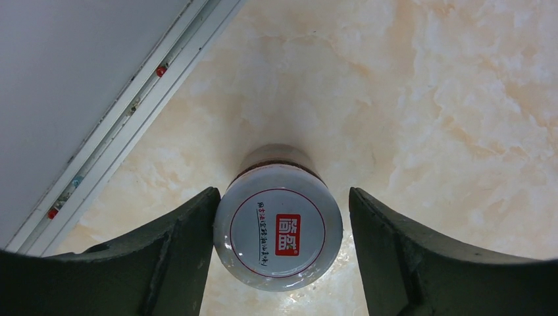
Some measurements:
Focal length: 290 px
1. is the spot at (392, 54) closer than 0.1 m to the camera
no
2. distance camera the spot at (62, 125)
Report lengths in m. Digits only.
0.213
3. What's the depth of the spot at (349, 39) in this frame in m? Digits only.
0.209
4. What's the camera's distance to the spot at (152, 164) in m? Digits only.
0.221
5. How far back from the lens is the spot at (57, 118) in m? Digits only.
0.209
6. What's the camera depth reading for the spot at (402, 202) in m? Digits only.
0.232
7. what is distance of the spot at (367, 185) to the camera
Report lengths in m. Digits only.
0.228
